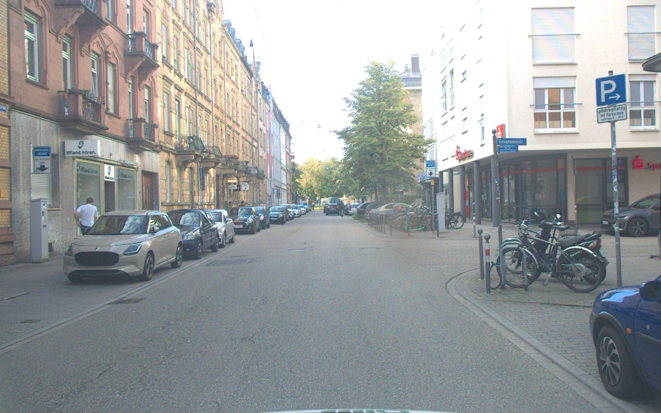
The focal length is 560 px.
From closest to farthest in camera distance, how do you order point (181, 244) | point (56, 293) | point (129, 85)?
point (56, 293) < point (181, 244) < point (129, 85)

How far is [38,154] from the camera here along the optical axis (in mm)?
15484

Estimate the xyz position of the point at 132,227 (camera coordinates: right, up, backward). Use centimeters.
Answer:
(-536, -61, -1463)

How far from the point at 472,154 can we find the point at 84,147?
61.7 feet

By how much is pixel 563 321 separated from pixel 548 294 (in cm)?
185

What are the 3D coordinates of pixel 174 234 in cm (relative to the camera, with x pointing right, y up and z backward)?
(-413, -76, -1421)

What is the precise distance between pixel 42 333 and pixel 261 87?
6765 cm

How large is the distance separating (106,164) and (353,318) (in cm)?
1698

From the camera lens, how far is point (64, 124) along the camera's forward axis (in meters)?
17.9

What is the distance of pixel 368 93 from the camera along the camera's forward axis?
47970 millimetres

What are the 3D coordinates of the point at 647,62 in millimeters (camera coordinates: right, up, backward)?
(5480, 2357, -9774)

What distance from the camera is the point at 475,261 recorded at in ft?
45.3

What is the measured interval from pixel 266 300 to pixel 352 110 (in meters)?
37.9

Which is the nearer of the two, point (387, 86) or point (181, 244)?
point (181, 244)

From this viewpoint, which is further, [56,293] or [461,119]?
[461,119]

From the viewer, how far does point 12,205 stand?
49.9 feet

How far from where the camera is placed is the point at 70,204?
60.8 feet

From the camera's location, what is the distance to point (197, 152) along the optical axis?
32150mm

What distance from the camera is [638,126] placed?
23.5 metres

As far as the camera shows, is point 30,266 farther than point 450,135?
No

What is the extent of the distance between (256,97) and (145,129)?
45364 millimetres

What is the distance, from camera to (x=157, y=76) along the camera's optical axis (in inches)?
1119

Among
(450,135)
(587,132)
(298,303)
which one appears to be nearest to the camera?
(298,303)
